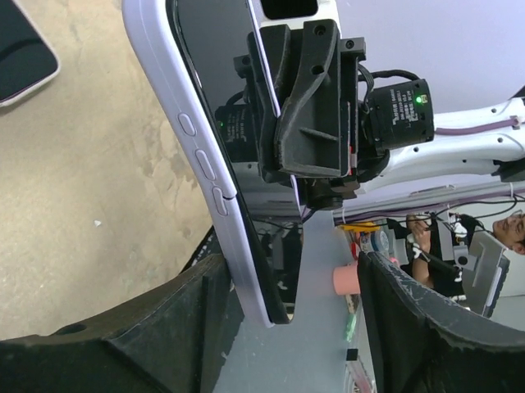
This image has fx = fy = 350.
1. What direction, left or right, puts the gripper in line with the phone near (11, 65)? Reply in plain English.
I'd say left.
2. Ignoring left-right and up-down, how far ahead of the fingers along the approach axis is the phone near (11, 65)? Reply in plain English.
Around 14.0 cm to go.
